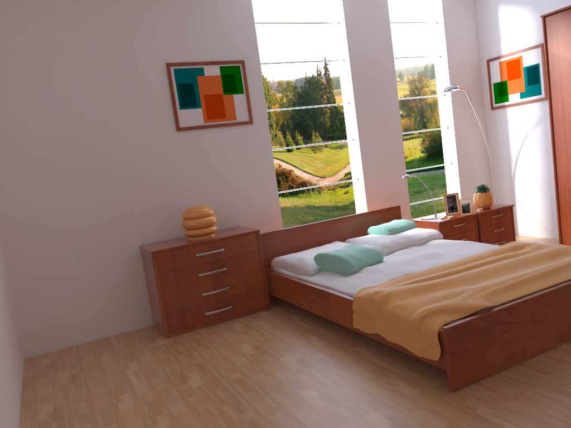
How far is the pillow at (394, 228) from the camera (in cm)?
416.9
